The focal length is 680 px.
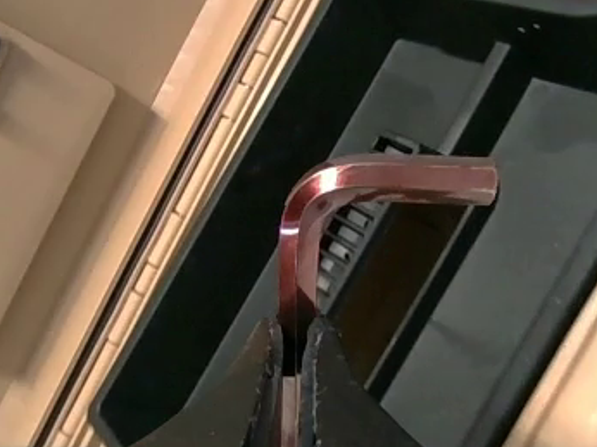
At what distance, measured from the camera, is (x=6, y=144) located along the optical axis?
0.344 meters

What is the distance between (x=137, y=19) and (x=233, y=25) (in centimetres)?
5.0

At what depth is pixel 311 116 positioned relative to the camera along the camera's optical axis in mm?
365

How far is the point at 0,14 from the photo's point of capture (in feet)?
1.059

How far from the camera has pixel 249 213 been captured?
37.0 cm

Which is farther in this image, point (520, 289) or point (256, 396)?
point (520, 289)

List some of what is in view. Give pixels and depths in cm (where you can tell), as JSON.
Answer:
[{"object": "black tray", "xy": [571, 232]}, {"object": "held hex key", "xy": [399, 180], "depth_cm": 12.5}]

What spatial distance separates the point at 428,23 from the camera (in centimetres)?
33.6

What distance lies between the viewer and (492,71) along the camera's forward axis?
11.64 inches

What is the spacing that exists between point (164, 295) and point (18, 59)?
0.135 meters

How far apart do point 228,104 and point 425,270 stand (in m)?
0.147

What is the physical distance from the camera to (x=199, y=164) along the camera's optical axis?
1.226ft

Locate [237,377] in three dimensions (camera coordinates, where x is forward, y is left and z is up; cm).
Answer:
(10.6, 1.0, -2.4)

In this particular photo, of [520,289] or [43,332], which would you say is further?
[43,332]

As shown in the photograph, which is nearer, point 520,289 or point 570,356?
point 570,356

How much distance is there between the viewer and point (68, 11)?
33.7 centimetres

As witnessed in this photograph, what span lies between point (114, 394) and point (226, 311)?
2.93 inches

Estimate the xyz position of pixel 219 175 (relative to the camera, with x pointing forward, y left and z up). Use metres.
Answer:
(0.369, 0.042, 0.026)
